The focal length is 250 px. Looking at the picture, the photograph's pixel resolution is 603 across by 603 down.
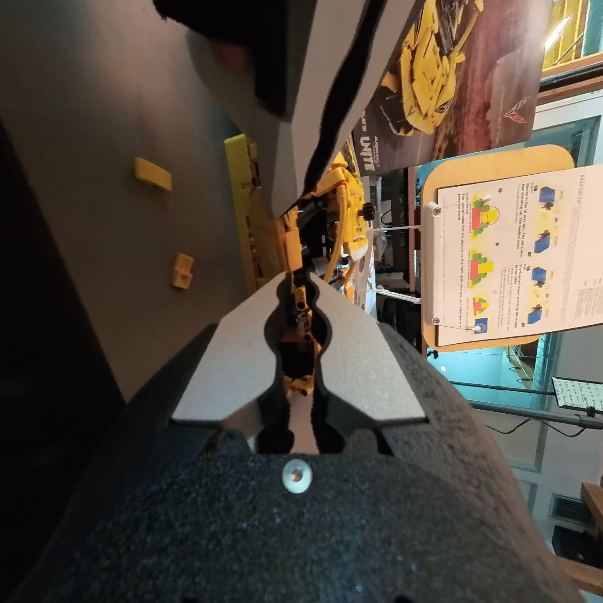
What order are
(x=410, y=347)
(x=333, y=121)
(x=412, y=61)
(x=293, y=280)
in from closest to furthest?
(x=410, y=347) < (x=333, y=121) < (x=293, y=280) < (x=412, y=61)

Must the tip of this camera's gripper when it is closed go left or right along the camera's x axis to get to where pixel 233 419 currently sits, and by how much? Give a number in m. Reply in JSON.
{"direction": "left", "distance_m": 0.016}

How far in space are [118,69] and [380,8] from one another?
0.335ft

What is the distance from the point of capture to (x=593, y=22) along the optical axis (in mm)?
2552

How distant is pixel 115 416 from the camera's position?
0.291 ft

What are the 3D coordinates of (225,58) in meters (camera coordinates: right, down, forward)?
(-0.024, -0.077, 0.080)

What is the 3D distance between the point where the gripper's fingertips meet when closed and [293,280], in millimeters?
9

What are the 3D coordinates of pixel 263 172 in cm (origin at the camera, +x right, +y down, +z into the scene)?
(-1.6, -5.6, 10.9)

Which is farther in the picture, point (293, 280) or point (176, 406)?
point (293, 280)

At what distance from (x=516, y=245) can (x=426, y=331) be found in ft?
0.680

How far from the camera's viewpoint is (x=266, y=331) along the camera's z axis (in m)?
0.093

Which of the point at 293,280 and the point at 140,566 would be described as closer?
the point at 140,566

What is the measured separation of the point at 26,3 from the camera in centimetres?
7.9

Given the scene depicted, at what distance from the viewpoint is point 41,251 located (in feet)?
0.238

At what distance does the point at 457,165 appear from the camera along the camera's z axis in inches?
15.96

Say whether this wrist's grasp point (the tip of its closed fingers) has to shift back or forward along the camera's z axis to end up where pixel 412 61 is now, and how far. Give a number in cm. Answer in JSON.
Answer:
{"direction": "forward", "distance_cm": 22.9}

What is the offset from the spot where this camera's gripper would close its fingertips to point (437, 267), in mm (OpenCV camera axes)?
(233, -44, 280)

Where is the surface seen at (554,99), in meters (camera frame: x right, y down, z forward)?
(1.514, -1.211, 1.514)

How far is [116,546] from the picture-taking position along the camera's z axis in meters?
0.041

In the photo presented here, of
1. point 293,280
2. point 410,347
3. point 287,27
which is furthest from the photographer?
point 293,280

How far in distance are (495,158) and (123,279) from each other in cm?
53.1

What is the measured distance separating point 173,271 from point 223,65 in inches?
3.28

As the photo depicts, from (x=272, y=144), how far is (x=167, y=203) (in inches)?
2.48

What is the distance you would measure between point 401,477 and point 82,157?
0.138 m

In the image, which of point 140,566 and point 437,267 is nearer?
point 140,566

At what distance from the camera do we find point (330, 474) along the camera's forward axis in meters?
0.050

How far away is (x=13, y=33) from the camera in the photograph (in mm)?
76
